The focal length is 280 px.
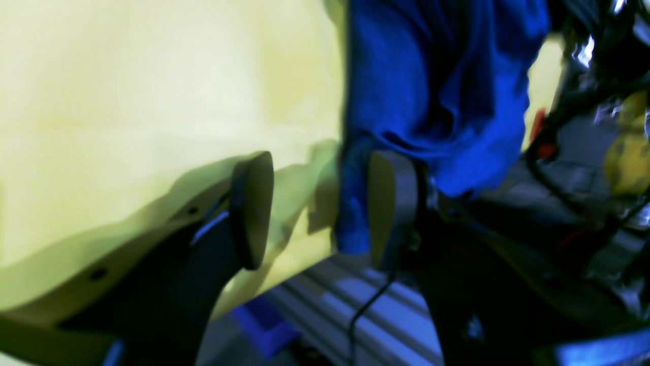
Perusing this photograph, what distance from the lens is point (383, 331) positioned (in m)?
0.199

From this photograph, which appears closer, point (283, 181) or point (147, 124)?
point (147, 124)

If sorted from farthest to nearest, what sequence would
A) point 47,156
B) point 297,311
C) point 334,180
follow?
1. point 297,311
2. point 334,180
3. point 47,156

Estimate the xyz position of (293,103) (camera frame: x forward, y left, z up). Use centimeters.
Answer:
(12.2, 1.7, 3.7)

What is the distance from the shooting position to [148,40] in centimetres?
8.2

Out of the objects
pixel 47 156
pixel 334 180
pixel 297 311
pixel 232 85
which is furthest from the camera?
pixel 297 311

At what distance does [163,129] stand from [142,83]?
0.015m

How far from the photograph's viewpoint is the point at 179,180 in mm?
97

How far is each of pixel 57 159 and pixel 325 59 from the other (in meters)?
0.104

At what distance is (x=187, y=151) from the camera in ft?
0.320

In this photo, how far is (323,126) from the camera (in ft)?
0.452

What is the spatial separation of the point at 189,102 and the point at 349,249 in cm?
11.3

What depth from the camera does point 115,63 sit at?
0.078 m

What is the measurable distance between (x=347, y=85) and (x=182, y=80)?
7.3cm

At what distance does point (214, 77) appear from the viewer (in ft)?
0.317

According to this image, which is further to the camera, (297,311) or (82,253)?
(297,311)

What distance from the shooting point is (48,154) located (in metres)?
0.073

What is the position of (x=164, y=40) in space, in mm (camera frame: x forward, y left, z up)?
(84, 51, 45)

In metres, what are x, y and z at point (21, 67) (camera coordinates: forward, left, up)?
(0.066, 0.076, 0.029)

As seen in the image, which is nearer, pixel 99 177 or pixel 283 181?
pixel 99 177

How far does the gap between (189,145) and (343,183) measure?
0.078 m

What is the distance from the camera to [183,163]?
0.097 meters

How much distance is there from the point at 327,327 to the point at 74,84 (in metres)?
0.215
